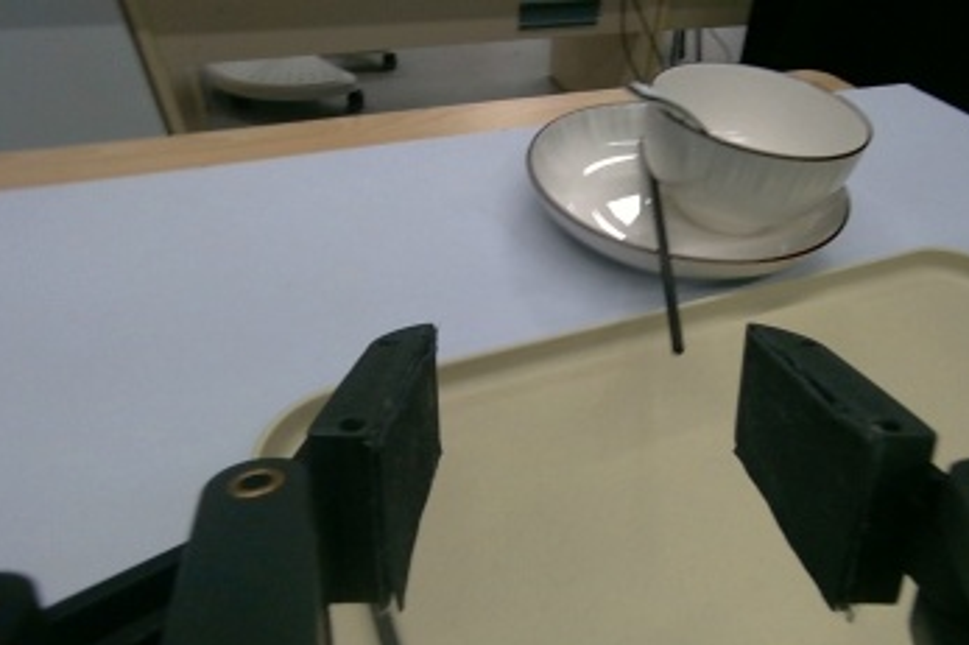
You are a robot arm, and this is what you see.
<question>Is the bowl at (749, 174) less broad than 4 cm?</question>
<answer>no</answer>
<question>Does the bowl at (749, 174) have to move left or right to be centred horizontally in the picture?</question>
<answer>left</answer>
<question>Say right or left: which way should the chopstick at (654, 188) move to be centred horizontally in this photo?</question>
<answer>left</answer>
